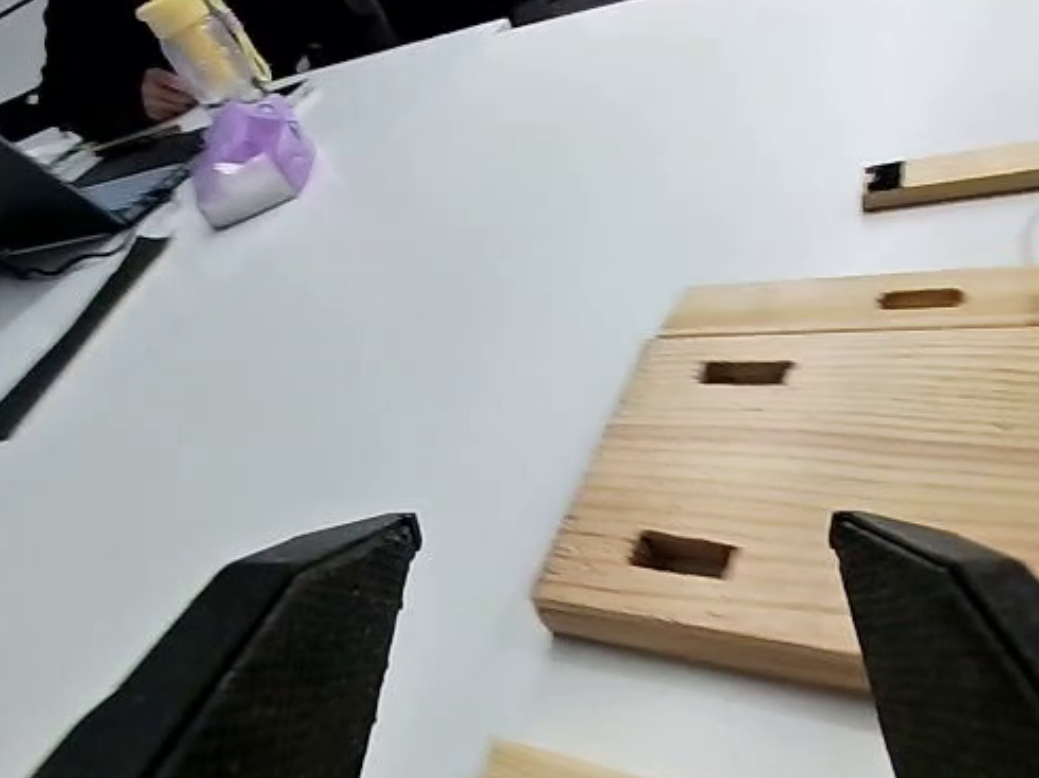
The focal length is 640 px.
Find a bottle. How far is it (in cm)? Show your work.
Pixel: (206, 43)
Opposite edges: (165, 53), (228, 9)
Size in the image = sqrt((228 - 165)**2 + (53 - 9)**2) = 77 px
Real size ~ 8.5 cm
Distance from the camera = focal length * real size / size in the image = 640 * 8.5 / 77 = 70.6 cm
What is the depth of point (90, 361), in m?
0.523
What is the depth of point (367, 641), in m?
0.082
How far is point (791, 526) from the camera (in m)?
0.207
